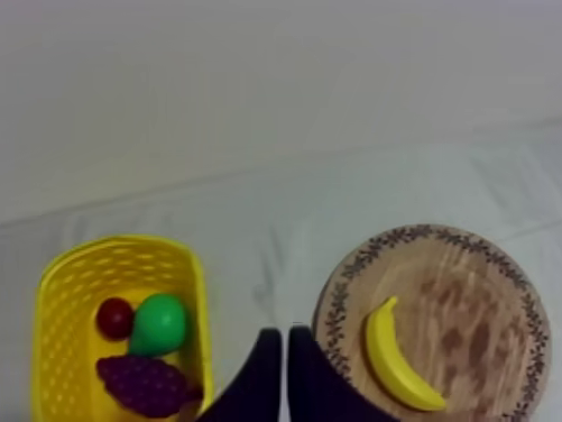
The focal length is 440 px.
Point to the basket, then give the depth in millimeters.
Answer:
[60, 304], 436 millimeters

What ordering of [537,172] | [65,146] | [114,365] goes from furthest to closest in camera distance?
[537,172], [65,146], [114,365]

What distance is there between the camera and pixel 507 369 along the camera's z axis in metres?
0.49

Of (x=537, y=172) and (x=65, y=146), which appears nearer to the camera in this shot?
(x=65, y=146)

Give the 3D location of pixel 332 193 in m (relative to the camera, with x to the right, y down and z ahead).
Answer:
(0.078, -0.026, 0.658)

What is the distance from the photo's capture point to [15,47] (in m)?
0.40

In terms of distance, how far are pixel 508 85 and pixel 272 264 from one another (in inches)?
20.17

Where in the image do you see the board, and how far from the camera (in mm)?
[481,327], 529 mm

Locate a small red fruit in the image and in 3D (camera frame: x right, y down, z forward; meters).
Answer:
(114, 319), at (-0.200, 0.130, 0.485)

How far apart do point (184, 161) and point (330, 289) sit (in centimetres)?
27.7

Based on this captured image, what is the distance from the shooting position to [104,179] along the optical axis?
60.3 centimetres

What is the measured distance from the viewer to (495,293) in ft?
1.82

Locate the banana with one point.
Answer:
[395, 357]

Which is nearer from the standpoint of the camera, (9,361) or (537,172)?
(9,361)

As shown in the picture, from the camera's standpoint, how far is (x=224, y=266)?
1.899 feet

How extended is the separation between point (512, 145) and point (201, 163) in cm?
55.2

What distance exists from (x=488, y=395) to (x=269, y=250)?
35.6 centimetres

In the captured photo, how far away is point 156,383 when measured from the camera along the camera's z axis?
0.44 metres

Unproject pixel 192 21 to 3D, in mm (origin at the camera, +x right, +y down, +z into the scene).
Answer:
(-101, -217, 458)

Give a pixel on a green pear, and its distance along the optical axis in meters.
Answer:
[159,322], 0.461 meters

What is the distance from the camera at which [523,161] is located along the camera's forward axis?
0.68 meters

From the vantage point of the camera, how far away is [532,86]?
0.68 metres
